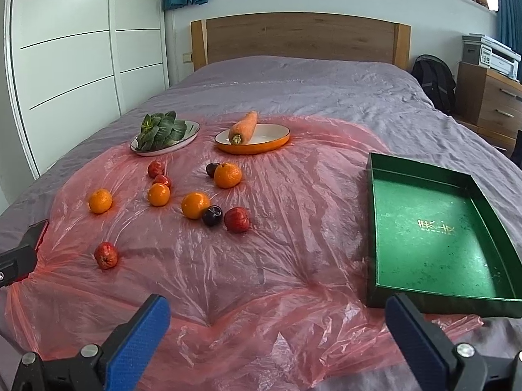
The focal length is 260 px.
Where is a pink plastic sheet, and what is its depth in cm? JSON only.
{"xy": [269, 315], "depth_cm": 22.1}
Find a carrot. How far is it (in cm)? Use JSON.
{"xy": [242, 130], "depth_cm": 51.7}
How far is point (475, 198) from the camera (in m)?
0.363
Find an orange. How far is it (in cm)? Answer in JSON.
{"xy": [196, 202], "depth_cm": 34.2}
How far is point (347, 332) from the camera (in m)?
0.199
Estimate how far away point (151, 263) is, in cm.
27.8
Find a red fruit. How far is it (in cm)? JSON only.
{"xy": [105, 254], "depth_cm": 27.1}
